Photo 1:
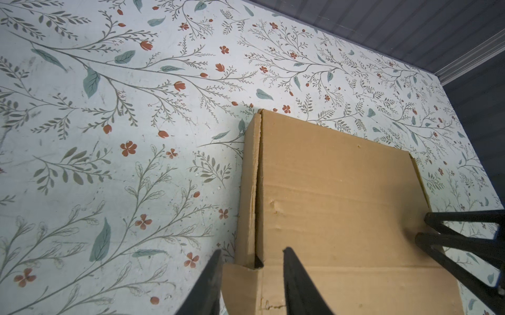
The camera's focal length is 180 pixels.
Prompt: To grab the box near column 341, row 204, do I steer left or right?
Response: Right

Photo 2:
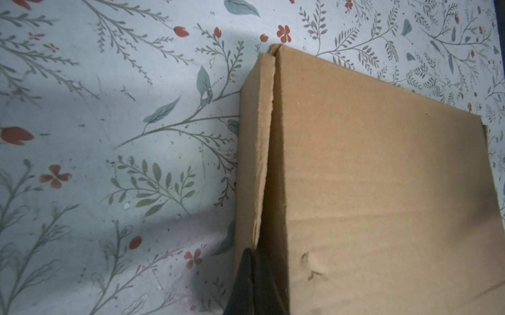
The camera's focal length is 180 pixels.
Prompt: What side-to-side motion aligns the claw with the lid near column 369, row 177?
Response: Right: 7.6 cm

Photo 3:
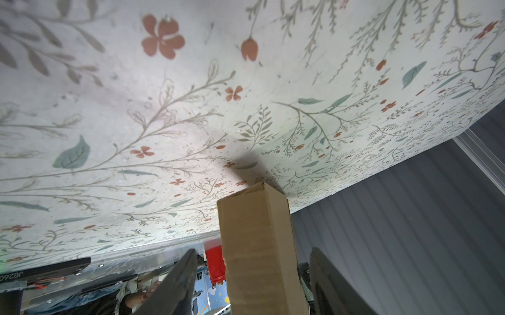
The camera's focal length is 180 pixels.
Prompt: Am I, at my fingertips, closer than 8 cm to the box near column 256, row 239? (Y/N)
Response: Y

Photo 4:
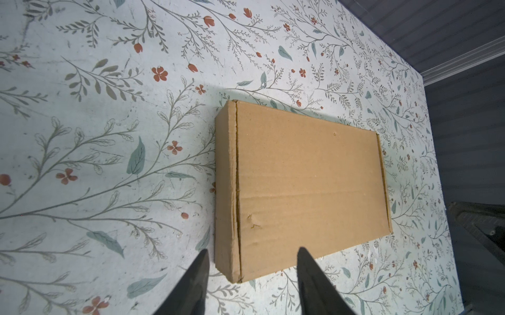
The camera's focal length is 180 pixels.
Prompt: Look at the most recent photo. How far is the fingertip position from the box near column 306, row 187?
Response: 13.4 cm

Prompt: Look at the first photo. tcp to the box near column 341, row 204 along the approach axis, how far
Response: 9.9 cm

